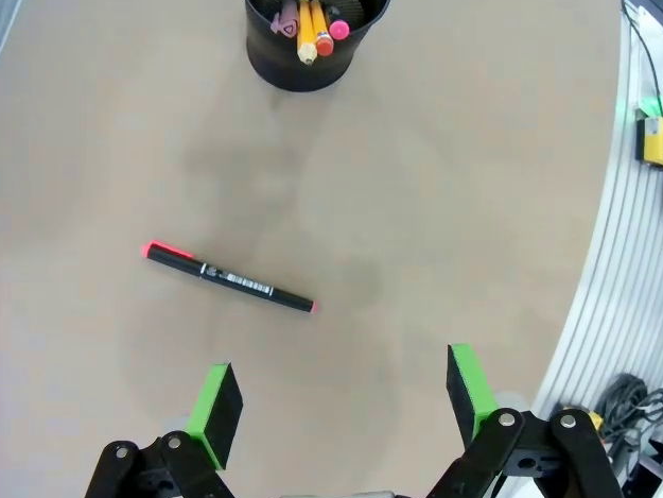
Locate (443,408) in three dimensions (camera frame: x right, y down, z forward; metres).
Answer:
(0.103, 0.146, 0.322)

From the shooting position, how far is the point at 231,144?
0.269 meters

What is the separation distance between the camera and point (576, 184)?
31.8 cm

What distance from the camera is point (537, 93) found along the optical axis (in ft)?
0.987

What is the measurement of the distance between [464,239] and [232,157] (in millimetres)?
194

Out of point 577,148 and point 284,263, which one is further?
point 577,148

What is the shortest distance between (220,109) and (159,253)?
4.48 inches

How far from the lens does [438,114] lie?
0.949 ft

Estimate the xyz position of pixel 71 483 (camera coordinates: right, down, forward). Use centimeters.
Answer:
(-26.9, 23.9, 27.6)

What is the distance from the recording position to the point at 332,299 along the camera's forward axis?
294mm

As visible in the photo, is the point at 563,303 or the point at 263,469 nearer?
the point at 263,469

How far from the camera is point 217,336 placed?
0.284m

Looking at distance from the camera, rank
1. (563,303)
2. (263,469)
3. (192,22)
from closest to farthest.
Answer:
(192,22) → (263,469) → (563,303)

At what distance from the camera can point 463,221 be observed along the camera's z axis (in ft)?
0.994

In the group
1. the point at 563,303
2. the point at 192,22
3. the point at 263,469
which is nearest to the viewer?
the point at 192,22

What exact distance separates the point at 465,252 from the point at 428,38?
182mm

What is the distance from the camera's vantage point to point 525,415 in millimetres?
95

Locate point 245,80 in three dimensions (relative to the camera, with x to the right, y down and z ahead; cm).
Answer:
(-6.4, -12.6, 26.4)

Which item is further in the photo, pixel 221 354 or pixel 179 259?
pixel 221 354

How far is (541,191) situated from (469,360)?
10.04 inches

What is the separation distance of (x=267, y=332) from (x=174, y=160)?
148mm

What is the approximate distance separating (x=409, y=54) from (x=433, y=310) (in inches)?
8.29

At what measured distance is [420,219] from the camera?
0.975 feet
